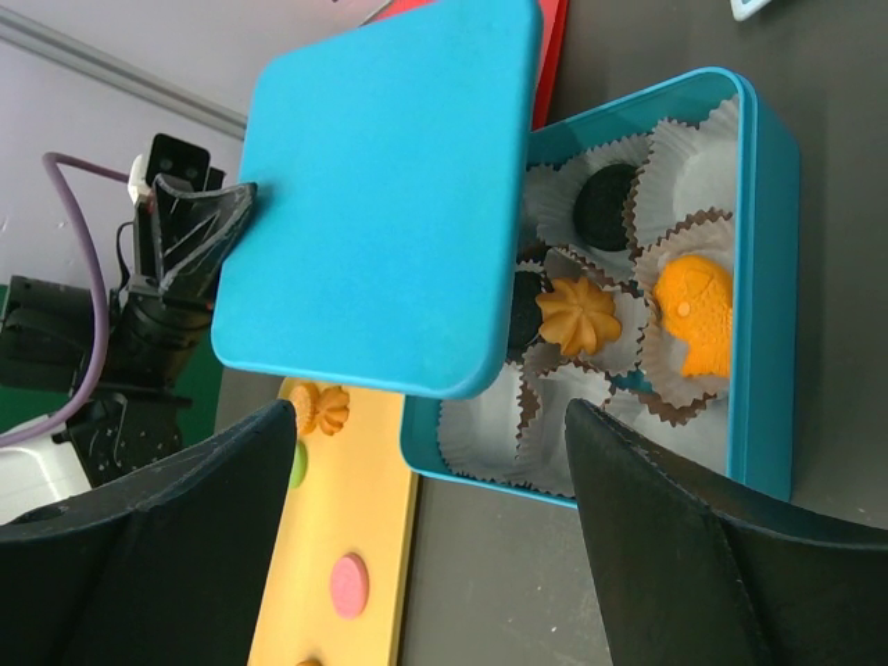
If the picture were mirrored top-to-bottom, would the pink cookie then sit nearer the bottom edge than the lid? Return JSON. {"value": "no"}
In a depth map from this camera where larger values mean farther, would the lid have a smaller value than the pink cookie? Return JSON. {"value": "yes"}
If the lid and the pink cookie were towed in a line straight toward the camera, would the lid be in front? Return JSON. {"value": "yes"}
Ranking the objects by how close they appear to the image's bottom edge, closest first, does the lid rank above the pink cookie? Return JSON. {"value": "no"}
